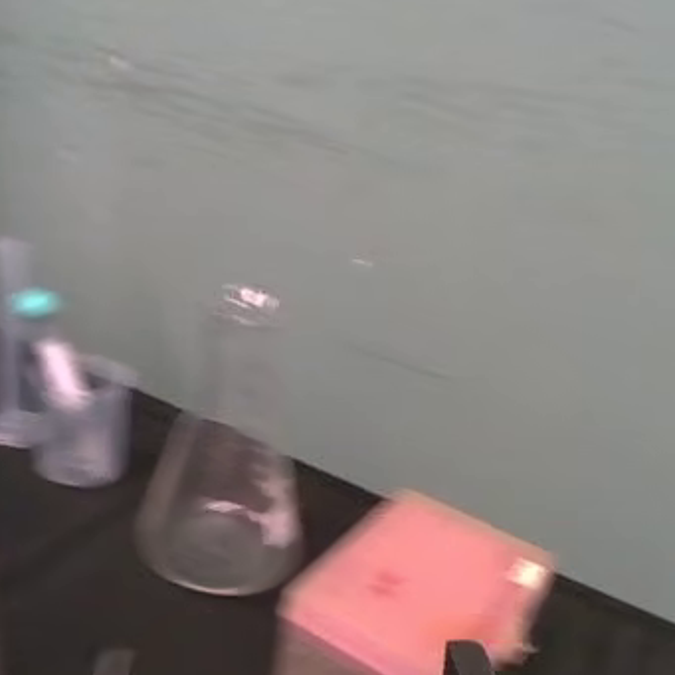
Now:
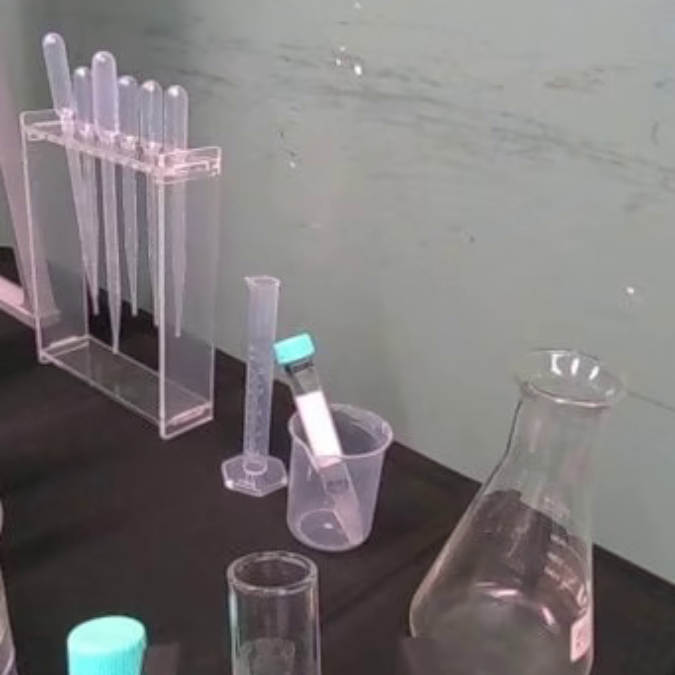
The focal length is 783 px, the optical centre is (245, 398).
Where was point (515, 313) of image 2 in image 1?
[238, 281]
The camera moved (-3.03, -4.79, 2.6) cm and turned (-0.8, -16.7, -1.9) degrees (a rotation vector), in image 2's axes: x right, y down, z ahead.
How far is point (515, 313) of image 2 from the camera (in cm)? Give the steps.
Match in image 1: (238, 281)
Lens distortion: small
Without the rotation = (238, 281) rotated by (0.8, 16.7, 1.9) degrees = (477, 268)
Parallax in y = 268 − 313 = -45 px
Pixels from centre = 268 − 398 = -130 px
Depth = (focal length × move down − pixels from centre × move ahead) / parallax = (783 × (-4.79) − (-130) × 2.6) / (-45) = (-3750.57 − (-338)) / (-45) = -3412.57 / (-45) = 75.8 cm
